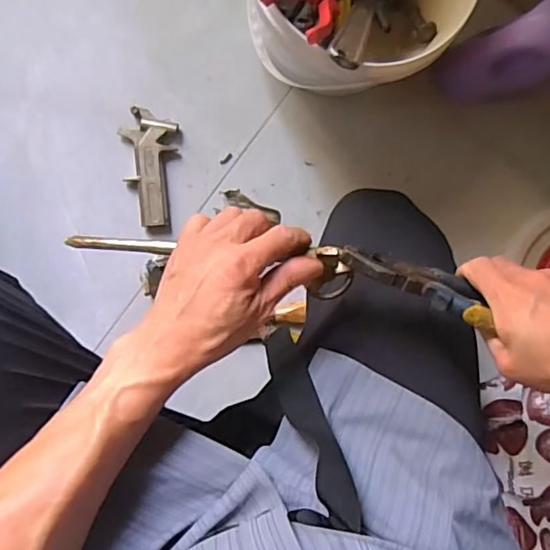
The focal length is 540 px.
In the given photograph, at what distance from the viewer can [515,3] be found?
2.142ft

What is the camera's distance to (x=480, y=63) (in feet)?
1.888

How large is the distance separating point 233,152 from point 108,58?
0.625ft

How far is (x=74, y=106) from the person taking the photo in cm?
66.5

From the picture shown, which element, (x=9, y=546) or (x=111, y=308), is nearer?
(x=9, y=546)

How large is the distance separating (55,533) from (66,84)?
518 millimetres

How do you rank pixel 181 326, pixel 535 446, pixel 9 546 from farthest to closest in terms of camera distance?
1. pixel 535 446
2. pixel 181 326
3. pixel 9 546

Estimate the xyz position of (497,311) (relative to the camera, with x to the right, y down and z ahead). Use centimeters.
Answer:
(16.8, 2.7, 39.5)

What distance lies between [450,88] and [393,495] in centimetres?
48.7

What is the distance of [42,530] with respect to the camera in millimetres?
334

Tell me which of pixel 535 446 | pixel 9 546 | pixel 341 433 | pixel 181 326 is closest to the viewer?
pixel 9 546

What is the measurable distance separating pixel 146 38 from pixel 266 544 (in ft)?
1.929

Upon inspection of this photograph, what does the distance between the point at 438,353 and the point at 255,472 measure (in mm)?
188

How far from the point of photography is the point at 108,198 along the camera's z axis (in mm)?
677

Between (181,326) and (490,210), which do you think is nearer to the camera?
(181,326)

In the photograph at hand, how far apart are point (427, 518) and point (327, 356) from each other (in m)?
0.150

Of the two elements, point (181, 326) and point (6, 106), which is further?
point (6, 106)

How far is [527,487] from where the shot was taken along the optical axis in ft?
1.997

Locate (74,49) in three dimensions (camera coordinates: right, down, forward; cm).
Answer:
(-24.6, -28.0, 65.8)

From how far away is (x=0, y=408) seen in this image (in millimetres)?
406

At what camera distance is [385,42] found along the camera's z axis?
0.661 meters

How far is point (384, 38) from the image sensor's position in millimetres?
659

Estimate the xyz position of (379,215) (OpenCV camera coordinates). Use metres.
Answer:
(0.118, -0.067, 0.587)
